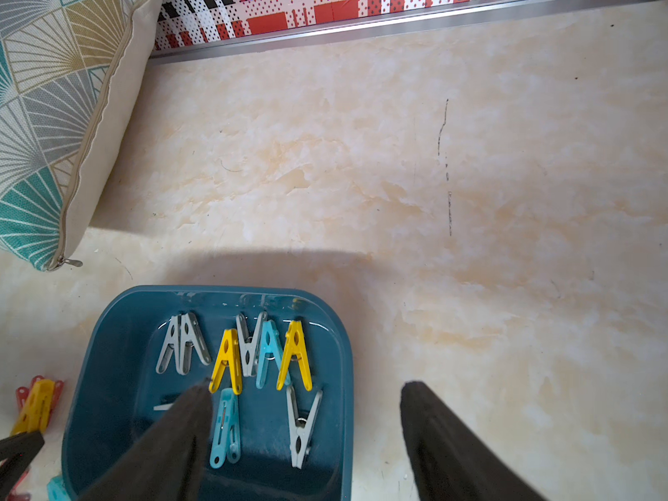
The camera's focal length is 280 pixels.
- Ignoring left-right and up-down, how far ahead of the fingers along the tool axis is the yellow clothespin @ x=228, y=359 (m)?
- Approximately 0.134 metres
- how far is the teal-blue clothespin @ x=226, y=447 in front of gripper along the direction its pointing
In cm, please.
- Approximately 8.6 centimetres
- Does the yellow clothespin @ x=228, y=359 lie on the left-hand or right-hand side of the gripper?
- Left
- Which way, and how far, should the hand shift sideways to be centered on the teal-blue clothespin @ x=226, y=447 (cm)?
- Left: 6.7 centimetres
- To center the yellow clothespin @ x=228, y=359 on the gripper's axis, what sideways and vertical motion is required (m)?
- Left: 0.070 metres / down: 0.123 metres
